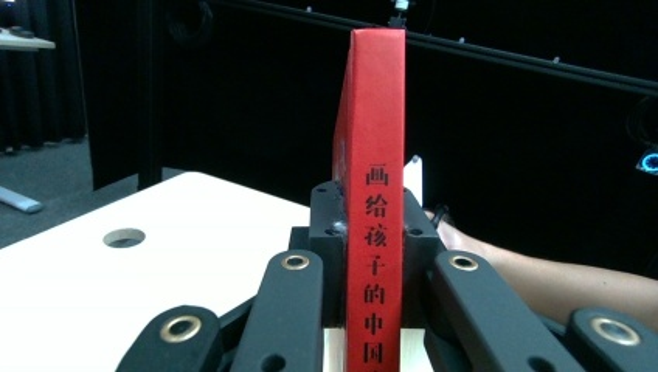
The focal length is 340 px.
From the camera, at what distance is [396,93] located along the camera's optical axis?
0.078 m

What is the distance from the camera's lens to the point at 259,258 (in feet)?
1.545

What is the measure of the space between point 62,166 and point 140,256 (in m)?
2.078

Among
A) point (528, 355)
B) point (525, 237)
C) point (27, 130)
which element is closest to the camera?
point (528, 355)

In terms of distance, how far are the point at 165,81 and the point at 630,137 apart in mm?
1849

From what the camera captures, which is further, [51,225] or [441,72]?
[51,225]

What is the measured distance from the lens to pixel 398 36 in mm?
77

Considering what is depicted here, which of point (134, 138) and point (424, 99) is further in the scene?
point (134, 138)

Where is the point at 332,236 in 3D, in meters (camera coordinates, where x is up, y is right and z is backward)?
(-0.012, 0.001, -0.082)

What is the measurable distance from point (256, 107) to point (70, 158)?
1463 millimetres

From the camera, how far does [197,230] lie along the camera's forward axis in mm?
500

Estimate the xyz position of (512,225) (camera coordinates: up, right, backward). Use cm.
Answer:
(-15.0, 70.4, -128.4)

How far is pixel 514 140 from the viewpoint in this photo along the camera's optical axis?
1.190m

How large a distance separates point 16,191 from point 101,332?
1914 millimetres

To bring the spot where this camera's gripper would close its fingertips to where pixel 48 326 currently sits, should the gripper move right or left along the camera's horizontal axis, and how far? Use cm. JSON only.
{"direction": "left", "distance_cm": 27.1}

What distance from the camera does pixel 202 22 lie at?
4.708ft

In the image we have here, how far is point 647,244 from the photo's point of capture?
1.163m

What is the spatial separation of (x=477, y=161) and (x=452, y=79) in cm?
31.6

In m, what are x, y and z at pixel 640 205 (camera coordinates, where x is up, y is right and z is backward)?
(-0.065, 1.056, -1.135)

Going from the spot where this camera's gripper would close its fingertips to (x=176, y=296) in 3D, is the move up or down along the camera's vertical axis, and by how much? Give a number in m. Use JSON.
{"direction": "down", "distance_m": 0.116}

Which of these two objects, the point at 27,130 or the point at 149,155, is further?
the point at 27,130

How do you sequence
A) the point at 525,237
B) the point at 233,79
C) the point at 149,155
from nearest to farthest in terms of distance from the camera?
1. the point at 525,237
2. the point at 233,79
3. the point at 149,155

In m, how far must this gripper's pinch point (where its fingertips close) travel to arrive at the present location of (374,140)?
0.040

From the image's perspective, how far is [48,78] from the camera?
6.788 ft

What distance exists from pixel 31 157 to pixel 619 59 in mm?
2894

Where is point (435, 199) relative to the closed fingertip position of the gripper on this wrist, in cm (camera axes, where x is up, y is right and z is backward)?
(-4.4, 41.5, -123.5)

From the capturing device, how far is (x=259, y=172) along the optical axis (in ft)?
5.175
